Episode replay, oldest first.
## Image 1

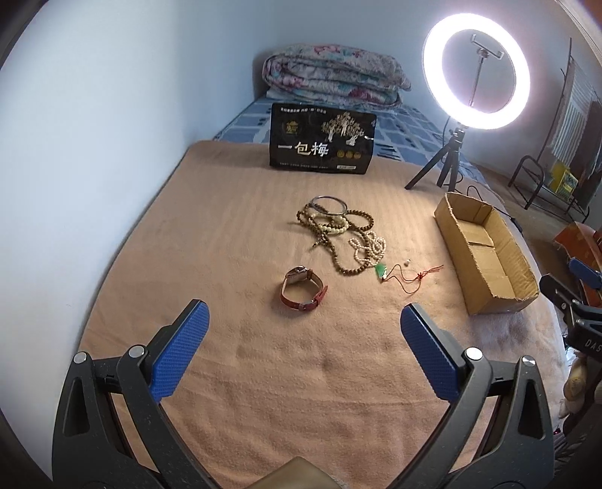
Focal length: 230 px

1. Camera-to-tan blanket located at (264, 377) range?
about 9.1 inches
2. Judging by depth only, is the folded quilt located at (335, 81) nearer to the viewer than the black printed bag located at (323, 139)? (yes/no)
no
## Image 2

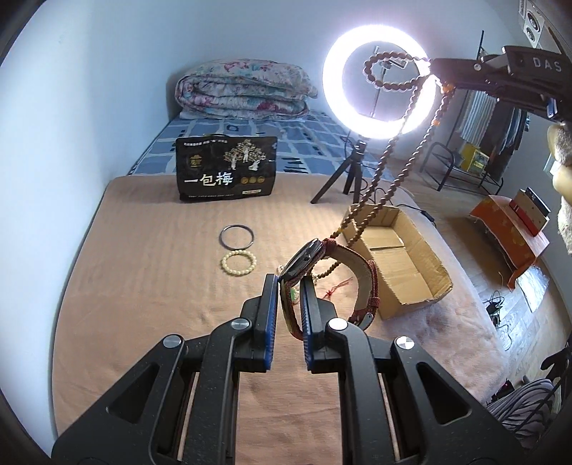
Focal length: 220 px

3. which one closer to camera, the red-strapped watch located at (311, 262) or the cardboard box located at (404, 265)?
the red-strapped watch
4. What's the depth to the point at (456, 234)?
about 47.3 inches
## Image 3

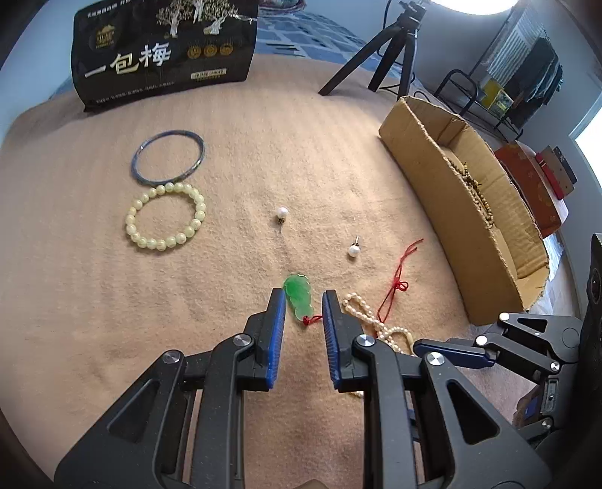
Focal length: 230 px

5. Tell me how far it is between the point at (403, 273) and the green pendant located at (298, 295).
about 3.6 inches
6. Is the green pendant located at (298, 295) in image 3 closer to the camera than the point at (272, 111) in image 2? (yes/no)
yes
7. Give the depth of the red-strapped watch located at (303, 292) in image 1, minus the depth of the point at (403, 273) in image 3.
5.4 inches
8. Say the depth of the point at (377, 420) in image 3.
about 1.7 inches
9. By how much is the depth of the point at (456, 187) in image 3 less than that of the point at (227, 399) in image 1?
1.7 inches
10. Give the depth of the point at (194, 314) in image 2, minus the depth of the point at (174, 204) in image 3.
5.9 inches
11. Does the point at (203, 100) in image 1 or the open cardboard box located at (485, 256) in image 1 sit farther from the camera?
the point at (203, 100) in image 1
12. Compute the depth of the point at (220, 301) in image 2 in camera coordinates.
about 13.1 inches
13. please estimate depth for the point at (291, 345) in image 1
about 10.3 inches
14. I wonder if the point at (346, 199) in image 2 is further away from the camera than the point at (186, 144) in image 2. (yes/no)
yes
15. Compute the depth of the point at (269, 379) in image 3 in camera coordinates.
about 2.6 inches
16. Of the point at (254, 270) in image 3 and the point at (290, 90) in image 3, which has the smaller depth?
the point at (254, 270) in image 3
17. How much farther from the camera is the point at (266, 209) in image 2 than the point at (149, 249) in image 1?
7.5 inches
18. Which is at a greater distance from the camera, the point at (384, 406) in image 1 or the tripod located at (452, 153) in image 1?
the tripod located at (452, 153) in image 1
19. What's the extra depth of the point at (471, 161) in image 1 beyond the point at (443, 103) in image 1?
about 49.0 inches
